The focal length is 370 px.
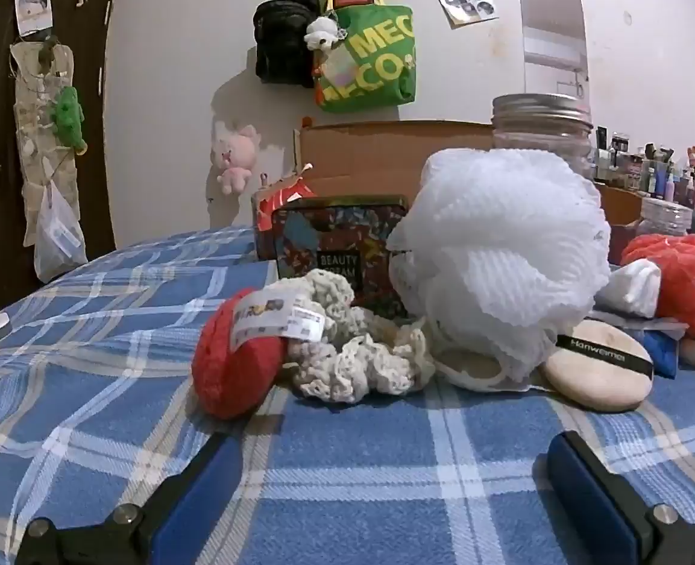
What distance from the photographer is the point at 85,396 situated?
13.9 centimetres

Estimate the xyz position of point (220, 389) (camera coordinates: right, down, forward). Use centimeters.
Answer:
(-4.2, 3.3, 11.1)

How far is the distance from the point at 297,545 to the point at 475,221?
0.114m

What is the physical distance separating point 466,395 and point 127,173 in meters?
1.702

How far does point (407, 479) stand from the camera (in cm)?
9.6

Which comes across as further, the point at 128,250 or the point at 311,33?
the point at 311,33

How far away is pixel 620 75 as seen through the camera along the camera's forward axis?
1083mm

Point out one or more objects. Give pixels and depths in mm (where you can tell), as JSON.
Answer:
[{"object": "white mesh bath puff", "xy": [504, 249]}, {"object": "blue plaid cloth", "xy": [393, 491], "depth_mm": 92}, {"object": "red sponge", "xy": [235, 361], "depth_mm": 113}, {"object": "beige powder puff", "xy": [598, 365], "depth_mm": 120}, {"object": "red-orange pompom", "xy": [683, 273], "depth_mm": 125}, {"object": "patterned tin", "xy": [332, 255], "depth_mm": 187}]

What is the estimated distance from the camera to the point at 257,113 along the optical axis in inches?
50.51

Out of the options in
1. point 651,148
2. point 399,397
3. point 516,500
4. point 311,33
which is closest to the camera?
point 516,500

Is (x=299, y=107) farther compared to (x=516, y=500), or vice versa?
(x=299, y=107)

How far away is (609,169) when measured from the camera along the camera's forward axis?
1.068 meters

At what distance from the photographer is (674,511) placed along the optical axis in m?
0.044

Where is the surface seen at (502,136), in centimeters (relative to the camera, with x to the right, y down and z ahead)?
(8.0, -8.1, 17.5)

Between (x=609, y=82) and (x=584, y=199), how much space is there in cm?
162.6

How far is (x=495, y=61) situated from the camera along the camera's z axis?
115.1cm

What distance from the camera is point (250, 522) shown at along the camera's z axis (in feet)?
0.272

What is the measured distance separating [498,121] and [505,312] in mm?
120
